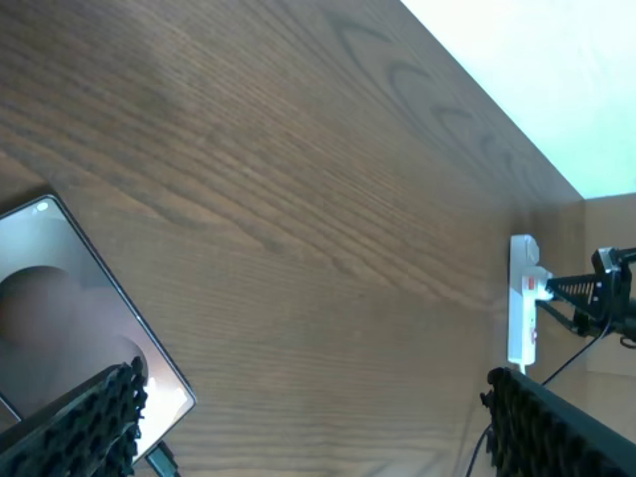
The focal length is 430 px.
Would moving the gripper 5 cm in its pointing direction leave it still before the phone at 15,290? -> Yes.
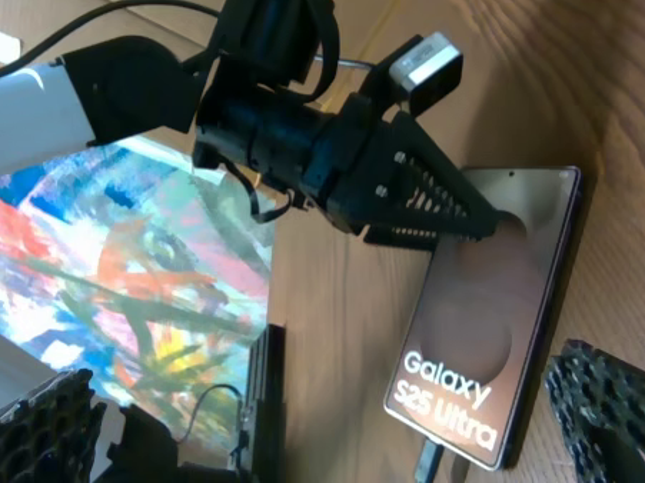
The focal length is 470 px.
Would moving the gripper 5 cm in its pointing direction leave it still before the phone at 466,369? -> Yes.
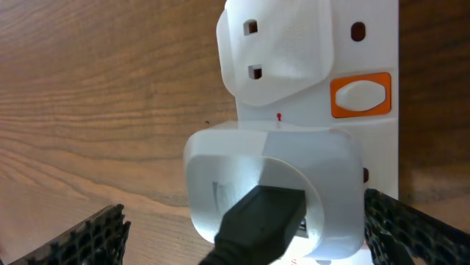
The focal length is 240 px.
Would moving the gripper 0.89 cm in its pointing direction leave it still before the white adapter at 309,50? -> Yes.
